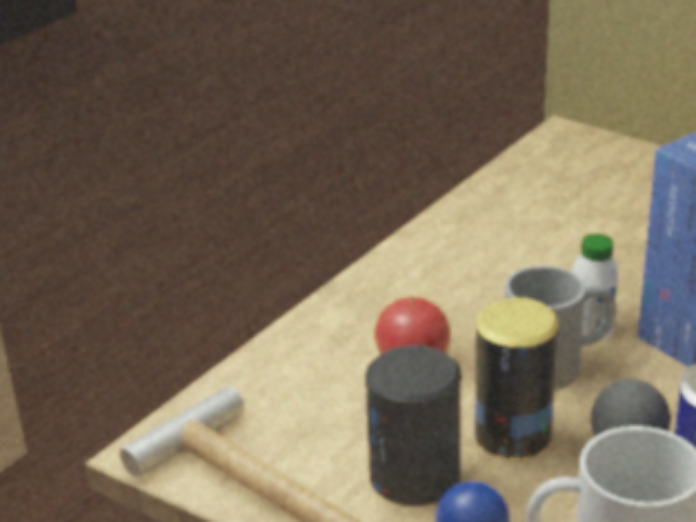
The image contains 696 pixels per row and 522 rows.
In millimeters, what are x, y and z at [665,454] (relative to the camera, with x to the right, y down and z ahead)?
(233, 142, 1007)

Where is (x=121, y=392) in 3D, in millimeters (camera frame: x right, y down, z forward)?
(-431, 254, 2749)

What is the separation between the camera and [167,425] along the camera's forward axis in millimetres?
1159

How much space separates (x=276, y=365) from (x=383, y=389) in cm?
23.8

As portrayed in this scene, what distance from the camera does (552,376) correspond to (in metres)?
1.11

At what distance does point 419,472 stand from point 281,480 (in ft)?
0.35

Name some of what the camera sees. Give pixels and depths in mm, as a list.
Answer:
- ball (472, 518): 1013 mm

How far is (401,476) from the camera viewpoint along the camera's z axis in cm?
107.9

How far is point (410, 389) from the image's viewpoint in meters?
1.05

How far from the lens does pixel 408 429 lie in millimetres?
1053

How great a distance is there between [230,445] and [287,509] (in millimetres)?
83

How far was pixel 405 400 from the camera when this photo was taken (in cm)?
104.1

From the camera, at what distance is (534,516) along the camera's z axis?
0.99 m

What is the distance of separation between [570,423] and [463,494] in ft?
0.63

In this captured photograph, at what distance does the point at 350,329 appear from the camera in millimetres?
1314
